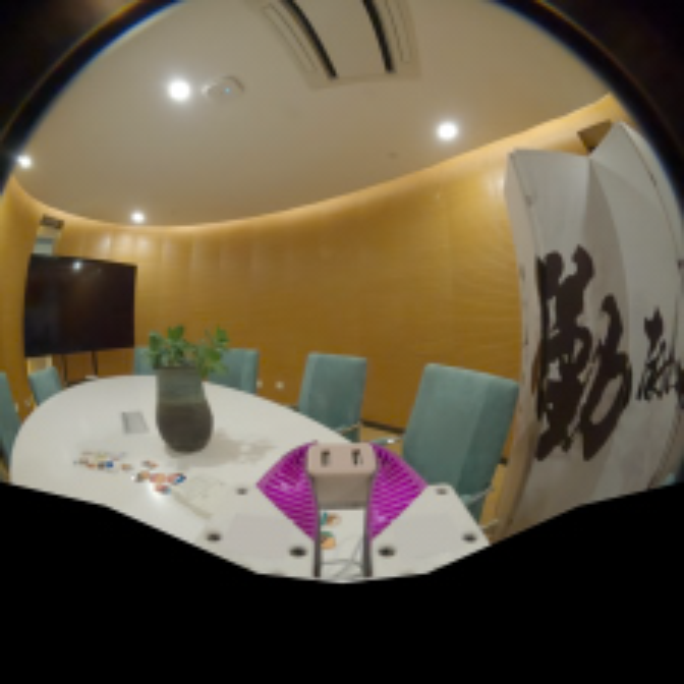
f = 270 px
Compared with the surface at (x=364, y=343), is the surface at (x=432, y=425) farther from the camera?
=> no
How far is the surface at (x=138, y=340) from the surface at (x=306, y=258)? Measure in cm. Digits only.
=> 268
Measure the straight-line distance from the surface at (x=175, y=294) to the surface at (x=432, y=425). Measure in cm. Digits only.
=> 377
